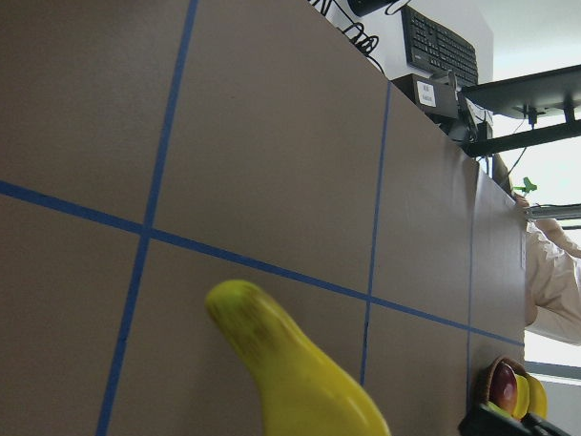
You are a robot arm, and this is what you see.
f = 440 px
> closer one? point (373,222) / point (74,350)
point (74,350)
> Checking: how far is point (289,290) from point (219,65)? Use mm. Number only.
289
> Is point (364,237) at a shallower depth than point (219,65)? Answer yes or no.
no
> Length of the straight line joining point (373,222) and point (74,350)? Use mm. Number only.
489
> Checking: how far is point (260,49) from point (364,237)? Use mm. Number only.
324
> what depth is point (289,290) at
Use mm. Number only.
573
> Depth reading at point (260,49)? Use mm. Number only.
574
